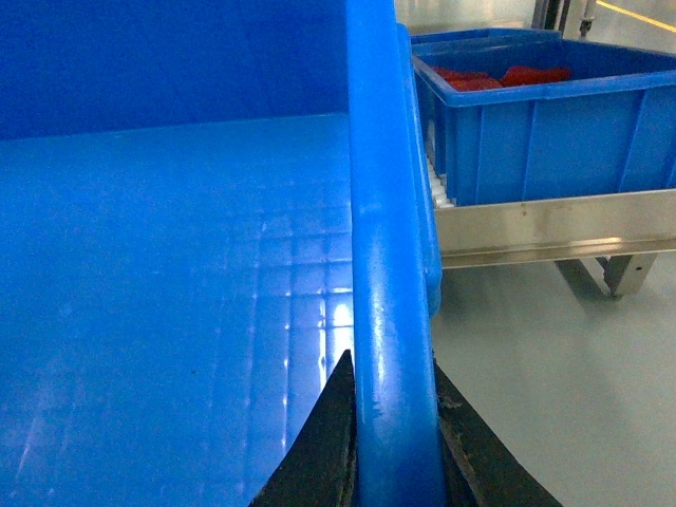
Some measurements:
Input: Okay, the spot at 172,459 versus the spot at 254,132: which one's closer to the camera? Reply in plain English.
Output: Of the two, the spot at 172,459 and the spot at 254,132, the one nearest the camera is the spot at 172,459.
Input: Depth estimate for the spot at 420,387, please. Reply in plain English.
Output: Seen from the camera, the spot at 420,387 lies at a depth of 3.1 inches.
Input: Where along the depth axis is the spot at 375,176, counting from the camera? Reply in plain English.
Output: Looking through the camera, the spot at 375,176 is about 4.0 inches away.
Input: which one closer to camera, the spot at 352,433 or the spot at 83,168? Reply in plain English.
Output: Of the spot at 352,433 and the spot at 83,168, nearest the camera position is the spot at 352,433.
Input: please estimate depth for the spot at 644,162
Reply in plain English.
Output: The camera's distance to the spot at 644,162 comes out to 23.4 inches.
